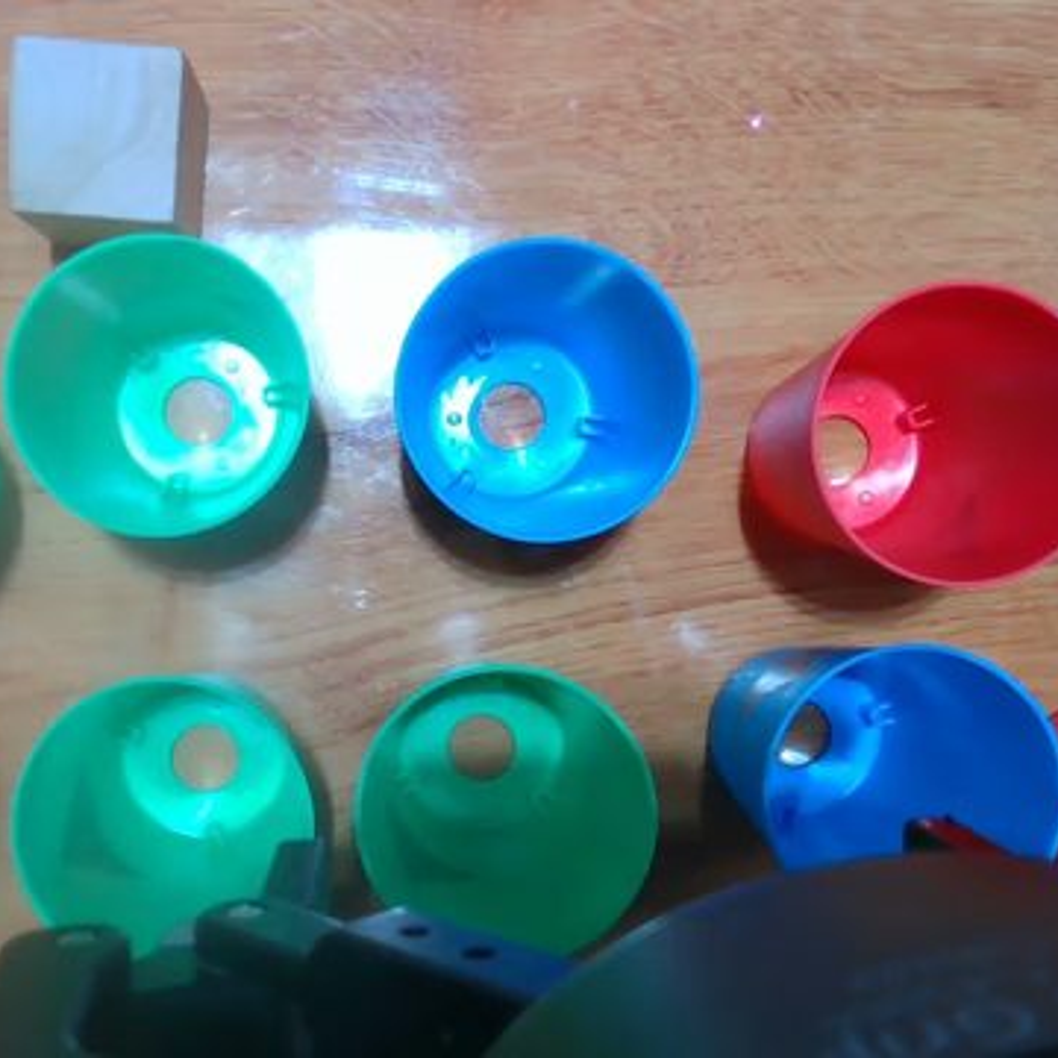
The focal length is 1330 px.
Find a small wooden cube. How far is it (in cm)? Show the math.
Position in the image: (110, 119)
Edge pixels: (10, 144), (207, 144)
Size in pixels = 207 - 10 = 197 px
Real size ~ 5.9 cm
Depth = focal length * real size / size in pixels = 1330 * 5.9 / 197 = 39.8 cm
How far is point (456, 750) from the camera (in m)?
0.425
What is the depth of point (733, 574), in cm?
42.7
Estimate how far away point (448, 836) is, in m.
0.413
